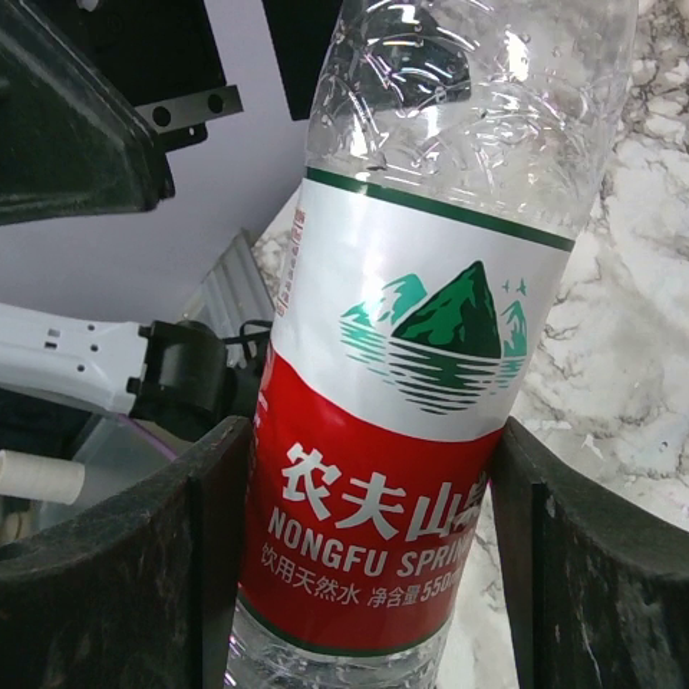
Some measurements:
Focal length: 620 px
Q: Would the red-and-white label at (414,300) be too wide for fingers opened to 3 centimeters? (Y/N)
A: Y.
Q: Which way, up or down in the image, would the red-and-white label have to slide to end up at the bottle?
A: up
